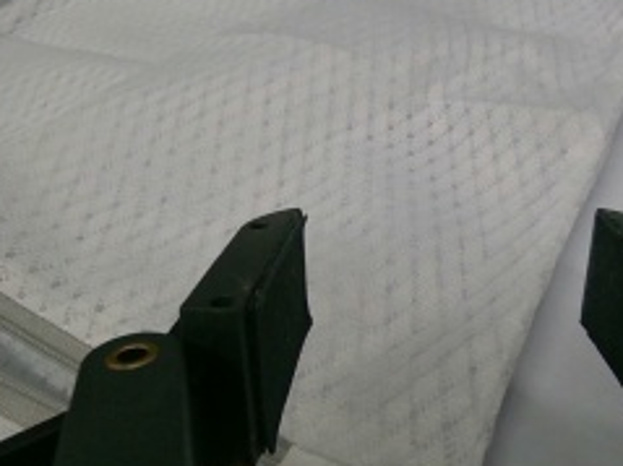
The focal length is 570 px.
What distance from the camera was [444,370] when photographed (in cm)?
11.7

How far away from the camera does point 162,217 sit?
160 mm

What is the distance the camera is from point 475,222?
14.6 cm

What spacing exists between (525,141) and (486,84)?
28 mm

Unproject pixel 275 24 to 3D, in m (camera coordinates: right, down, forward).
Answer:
(-0.014, -0.085, 0.235)

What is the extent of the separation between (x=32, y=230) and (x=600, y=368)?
0.467 feet

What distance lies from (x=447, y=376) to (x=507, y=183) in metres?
0.063

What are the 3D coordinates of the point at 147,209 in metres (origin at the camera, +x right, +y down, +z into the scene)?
(-0.043, -0.006, 0.161)

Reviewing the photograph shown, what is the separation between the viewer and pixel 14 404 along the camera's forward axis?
11.7 centimetres

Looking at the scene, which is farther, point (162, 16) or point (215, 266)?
point (162, 16)

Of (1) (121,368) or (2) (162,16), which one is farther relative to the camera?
(2) (162,16)

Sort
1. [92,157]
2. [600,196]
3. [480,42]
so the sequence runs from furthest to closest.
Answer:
[480,42] → [92,157] → [600,196]

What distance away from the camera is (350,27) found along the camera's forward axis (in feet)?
0.703

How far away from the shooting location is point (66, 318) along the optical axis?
128mm

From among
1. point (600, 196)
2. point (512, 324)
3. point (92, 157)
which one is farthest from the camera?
point (92, 157)

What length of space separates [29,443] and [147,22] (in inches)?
9.09

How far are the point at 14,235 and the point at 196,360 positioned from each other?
0.345ft

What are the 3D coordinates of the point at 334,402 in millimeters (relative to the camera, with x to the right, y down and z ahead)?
(5, 35, 119)

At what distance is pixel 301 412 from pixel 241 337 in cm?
5.7

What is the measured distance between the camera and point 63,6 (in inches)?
11.65

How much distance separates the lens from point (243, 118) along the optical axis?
0.175 m

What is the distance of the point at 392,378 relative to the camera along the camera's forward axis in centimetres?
11.9
